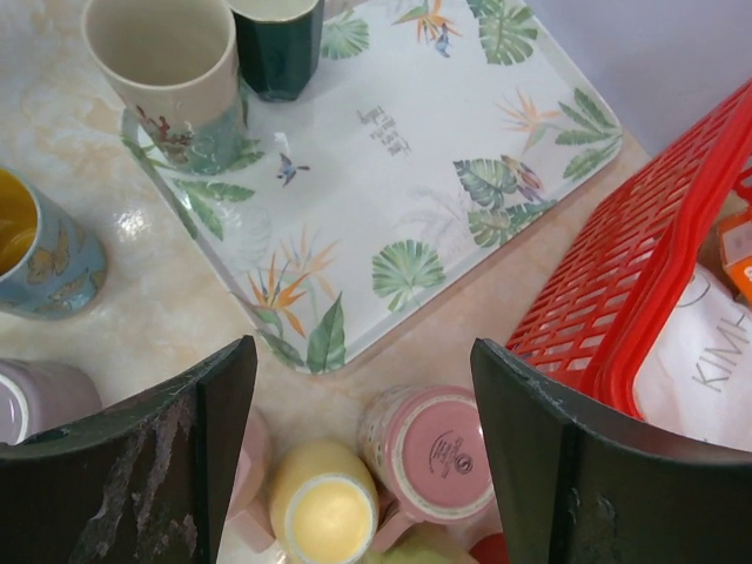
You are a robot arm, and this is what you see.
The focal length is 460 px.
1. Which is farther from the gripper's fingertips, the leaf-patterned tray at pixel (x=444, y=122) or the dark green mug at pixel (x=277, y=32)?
the leaf-patterned tray
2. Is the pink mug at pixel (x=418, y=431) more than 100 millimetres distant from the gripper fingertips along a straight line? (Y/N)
Y
